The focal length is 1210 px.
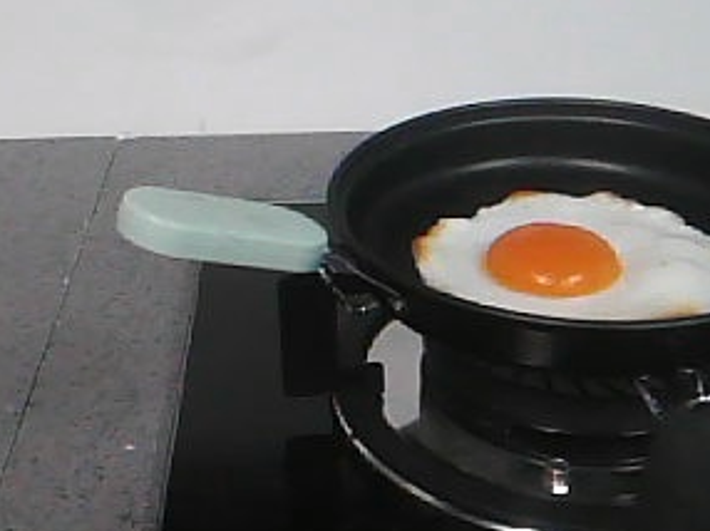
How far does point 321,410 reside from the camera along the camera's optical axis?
0.46 metres

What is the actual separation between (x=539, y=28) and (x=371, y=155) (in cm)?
25.7

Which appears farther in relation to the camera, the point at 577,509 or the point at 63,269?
the point at 63,269

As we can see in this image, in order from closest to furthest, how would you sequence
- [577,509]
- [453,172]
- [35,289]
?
[577,509]
[453,172]
[35,289]

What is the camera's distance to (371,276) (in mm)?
383

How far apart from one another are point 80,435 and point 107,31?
0.961 feet

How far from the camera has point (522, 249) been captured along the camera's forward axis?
1.335 ft

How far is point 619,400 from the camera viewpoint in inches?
15.95

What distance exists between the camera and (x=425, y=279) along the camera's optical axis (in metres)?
0.41

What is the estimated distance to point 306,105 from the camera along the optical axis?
0.69 metres

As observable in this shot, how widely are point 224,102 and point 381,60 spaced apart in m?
0.09

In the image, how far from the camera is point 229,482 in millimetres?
421

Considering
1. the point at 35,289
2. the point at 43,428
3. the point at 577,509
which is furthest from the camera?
the point at 35,289

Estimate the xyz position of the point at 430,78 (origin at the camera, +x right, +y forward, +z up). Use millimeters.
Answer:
(42, 689, 105)

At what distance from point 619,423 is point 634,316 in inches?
1.63

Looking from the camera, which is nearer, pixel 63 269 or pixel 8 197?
pixel 63 269

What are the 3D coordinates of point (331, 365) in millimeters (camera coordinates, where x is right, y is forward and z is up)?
(-9, 436, -36)

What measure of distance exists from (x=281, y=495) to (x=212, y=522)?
0.087 ft

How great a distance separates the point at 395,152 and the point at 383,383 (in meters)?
0.09

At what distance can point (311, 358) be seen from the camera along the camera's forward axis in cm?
43.1

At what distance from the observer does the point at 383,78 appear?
688mm

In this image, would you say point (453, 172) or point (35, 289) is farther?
point (35, 289)

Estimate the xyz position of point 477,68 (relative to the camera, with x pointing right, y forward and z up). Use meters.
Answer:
(0.068, 0.688, 0.110)
